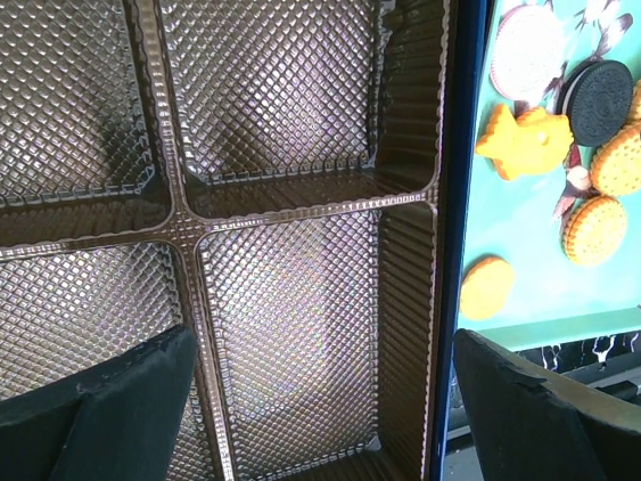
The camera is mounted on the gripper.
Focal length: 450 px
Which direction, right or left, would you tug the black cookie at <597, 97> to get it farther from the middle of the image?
right
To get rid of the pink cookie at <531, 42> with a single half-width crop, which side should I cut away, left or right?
right
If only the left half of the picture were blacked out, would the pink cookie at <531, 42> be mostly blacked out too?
no
